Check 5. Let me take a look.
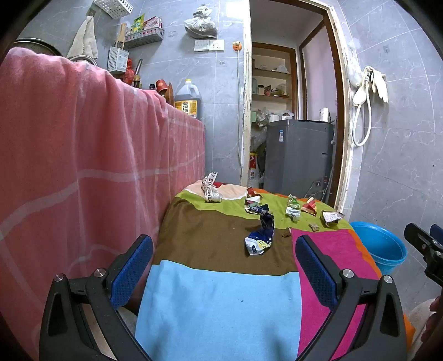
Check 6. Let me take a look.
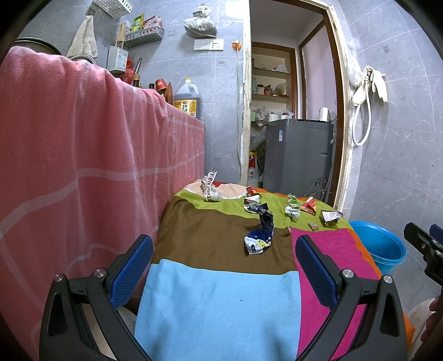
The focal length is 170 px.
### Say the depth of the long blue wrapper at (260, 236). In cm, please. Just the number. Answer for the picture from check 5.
29

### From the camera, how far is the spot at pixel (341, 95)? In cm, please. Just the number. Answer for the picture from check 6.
87

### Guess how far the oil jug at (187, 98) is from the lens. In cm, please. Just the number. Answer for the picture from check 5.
78

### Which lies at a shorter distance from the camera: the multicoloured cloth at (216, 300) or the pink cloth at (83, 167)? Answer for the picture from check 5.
pink cloth

